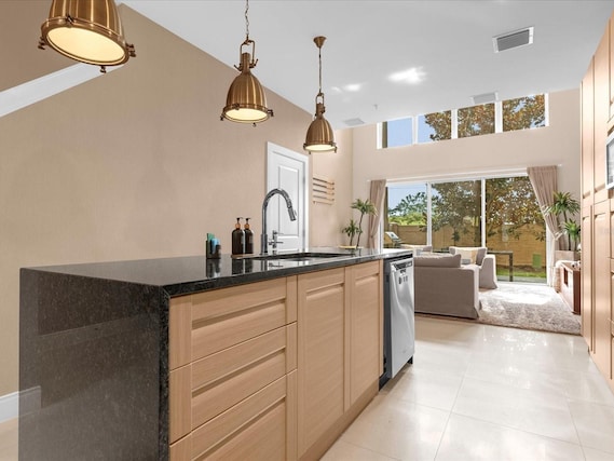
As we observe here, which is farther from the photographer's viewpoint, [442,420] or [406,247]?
[406,247]

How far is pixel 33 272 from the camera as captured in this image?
122 cm

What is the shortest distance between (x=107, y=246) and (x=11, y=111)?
0.99m

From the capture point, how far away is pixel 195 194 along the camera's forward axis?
10.6 feet

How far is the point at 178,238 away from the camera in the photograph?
3066 mm

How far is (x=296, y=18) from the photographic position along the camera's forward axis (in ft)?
9.19

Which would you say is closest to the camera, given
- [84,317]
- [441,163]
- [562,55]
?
[84,317]

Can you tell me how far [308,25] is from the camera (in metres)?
2.89

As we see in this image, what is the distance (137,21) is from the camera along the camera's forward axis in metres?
2.68

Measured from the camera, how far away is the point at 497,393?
235cm

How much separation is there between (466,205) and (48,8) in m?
7.49

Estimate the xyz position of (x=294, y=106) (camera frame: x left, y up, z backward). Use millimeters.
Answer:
(180, 1674, -4809)

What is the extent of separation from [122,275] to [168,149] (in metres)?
2.18

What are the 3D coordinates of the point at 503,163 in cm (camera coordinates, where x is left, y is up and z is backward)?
(-385, 131, -716)

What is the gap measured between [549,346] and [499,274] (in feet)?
14.4

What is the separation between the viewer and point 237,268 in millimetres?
1324

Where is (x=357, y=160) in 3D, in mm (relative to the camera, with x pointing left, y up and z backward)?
(-1194, 1666, -8530)

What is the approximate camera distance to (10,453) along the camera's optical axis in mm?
1686

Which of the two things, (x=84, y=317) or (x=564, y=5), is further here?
(x=564, y=5)

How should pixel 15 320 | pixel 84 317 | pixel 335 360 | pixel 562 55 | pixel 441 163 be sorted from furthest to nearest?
pixel 441 163
pixel 562 55
pixel 15 320
pixel 335 360
pixel 84 317

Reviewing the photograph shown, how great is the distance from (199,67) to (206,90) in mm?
202

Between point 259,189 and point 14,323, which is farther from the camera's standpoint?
point 259,189

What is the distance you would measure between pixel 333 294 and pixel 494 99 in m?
3.96
